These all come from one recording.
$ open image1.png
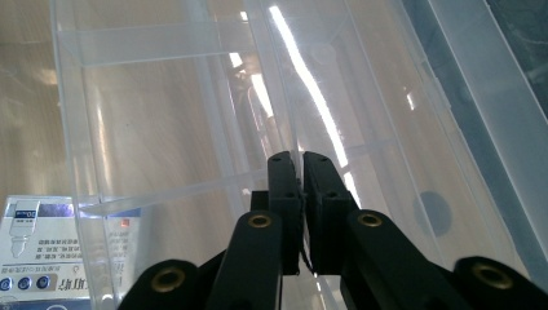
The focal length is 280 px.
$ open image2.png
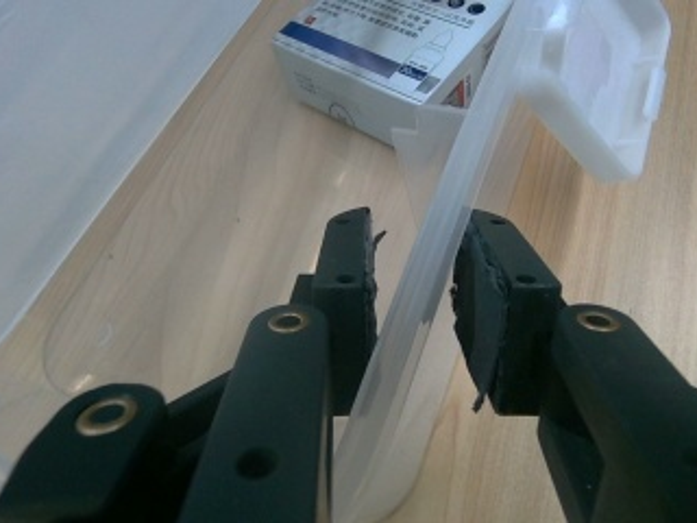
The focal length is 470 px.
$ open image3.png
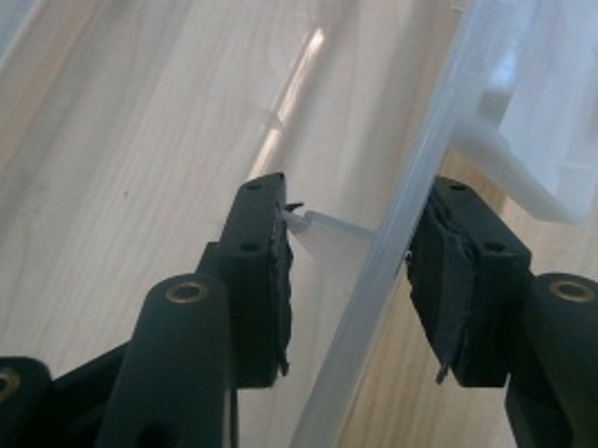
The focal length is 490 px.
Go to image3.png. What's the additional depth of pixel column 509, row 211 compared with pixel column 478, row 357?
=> 8.4 centimetres
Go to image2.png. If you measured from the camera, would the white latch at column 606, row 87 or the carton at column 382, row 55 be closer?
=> The white latch
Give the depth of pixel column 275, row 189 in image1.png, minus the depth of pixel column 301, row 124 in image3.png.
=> -10.9 centimetres
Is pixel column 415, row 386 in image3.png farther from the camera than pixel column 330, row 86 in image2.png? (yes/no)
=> No
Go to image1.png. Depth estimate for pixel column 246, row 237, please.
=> 6.6 centimetres
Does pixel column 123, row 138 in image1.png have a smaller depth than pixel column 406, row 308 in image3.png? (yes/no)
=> No
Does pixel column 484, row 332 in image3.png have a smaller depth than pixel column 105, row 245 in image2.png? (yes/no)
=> Yes
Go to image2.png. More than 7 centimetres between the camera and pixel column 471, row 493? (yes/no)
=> Yes
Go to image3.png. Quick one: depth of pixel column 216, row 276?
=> 8.2 centimetres
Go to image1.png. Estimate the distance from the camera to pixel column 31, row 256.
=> 18.3 centimetres
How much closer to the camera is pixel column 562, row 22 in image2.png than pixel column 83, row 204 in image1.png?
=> 12.4 centimetres
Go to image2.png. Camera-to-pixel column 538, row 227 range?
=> 18.6 centimetres
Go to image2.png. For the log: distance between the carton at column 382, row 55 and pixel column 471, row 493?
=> 17.0 centimetres
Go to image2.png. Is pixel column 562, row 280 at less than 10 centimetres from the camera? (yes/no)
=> No
